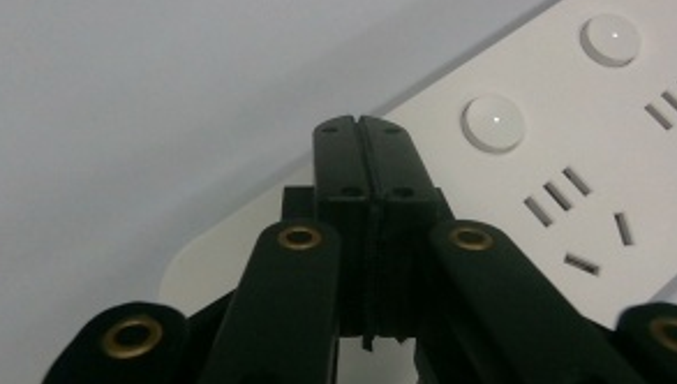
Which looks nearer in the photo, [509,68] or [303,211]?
[303,211]

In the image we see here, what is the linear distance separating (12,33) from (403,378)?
0.157 meters

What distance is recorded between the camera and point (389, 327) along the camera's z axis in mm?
87

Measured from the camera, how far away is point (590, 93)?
126 mm

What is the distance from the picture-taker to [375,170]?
0.296 feet

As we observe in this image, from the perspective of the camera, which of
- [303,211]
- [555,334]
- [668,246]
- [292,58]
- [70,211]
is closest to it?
[555,334]

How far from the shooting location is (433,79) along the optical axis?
0.525 feet

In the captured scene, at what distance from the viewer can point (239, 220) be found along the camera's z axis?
0.351ft

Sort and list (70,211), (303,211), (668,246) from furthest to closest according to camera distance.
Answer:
(70,211) → (668,246) → (303,211)

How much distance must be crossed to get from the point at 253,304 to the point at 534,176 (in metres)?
0.080

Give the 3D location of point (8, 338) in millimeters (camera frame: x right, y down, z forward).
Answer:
(-84, 37, 125)

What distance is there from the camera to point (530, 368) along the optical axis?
0.054 m

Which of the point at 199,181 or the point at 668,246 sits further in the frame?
the point at 199,181

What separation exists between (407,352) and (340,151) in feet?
0.128

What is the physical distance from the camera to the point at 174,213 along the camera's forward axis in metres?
0.139

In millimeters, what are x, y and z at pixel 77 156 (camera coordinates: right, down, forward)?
(-76, -10, 142)

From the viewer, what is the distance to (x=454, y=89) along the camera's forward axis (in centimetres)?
12.3

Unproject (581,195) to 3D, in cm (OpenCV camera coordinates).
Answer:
(5.5, 0.1, 11.6)

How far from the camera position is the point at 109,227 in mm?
136

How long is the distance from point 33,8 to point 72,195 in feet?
0.225

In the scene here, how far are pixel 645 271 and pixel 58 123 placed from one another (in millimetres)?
158

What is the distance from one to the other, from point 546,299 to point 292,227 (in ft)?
0.122
